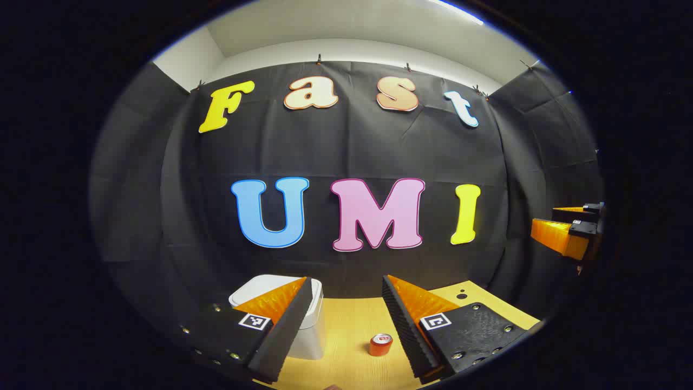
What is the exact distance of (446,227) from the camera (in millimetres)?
645

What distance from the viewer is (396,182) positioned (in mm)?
637

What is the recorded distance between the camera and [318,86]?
2.071 ft

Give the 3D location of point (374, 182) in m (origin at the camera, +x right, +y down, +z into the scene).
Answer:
(0.105, -0.076, 0.640)

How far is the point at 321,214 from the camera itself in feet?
2.134

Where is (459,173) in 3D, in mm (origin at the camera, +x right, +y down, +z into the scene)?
(499, -136, 642)

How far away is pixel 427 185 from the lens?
2.096 ft

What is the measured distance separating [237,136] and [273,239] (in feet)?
1.754

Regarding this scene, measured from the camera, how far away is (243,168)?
62.2 centimetres

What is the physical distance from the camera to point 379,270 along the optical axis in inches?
26.31

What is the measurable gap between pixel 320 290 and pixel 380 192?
1.425ft

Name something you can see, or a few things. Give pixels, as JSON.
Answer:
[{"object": "small red pop can", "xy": [380, 344]}]

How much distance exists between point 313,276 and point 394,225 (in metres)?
0.418

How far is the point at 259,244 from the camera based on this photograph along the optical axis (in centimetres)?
63.9

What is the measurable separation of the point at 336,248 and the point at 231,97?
3.235ft
